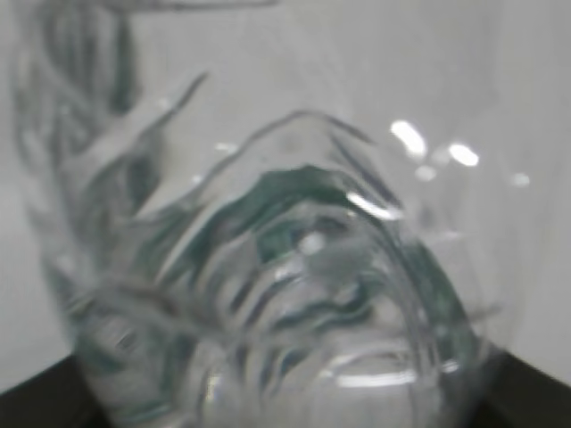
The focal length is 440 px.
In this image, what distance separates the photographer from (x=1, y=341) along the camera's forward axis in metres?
0.27

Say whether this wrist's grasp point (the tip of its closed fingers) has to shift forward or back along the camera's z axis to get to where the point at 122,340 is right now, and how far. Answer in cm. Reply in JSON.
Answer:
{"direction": "back", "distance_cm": 3.6}

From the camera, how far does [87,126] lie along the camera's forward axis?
316 millimetres

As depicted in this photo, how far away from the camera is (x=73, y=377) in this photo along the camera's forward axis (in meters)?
0.07

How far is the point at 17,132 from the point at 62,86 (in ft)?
0.15

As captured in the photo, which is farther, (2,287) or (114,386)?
(2,287)

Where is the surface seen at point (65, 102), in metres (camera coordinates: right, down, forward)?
(-0.161, -0.069, 0.319)

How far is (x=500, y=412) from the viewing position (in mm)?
61

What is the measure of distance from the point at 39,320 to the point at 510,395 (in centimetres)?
30.8

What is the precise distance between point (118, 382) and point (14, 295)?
26.4 cm

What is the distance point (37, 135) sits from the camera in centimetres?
31.3

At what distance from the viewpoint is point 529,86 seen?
404 mm

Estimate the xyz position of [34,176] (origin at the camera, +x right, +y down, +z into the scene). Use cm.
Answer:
(-17.6, -1.5, 30.8)

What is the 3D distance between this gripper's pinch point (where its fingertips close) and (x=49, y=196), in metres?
0.25

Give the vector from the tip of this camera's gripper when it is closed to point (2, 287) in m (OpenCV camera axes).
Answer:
(-0.181, 0.032, 0.161)

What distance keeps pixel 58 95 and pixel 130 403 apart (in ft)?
0.99

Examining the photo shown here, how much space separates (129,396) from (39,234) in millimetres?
272

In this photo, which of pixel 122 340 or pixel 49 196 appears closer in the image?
pixel 122 340

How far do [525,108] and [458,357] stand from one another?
0.39 meters

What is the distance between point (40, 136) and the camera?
31.3cm

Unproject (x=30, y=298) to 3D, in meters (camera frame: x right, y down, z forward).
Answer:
(-0.171, 0.067, 0.294)

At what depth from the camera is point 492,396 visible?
0.07 m

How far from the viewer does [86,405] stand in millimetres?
63
